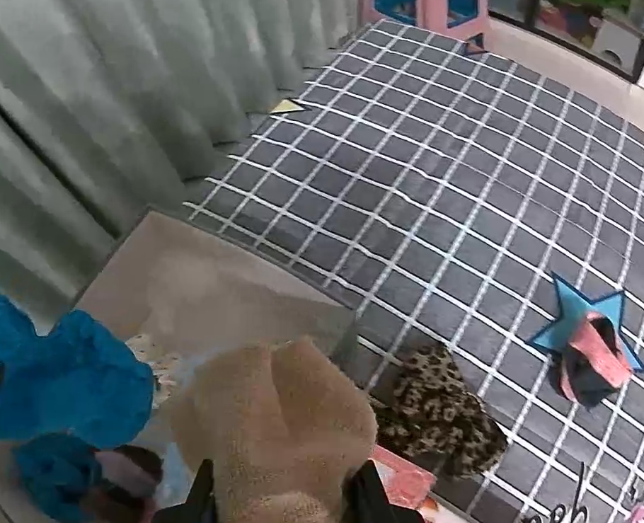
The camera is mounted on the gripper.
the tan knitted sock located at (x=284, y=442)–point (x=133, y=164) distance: 101.1 centimeters
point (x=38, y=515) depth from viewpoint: 25.8 centimeters
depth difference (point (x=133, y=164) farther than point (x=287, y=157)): 47.9 centimeters
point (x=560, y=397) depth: 32.9 centimeters
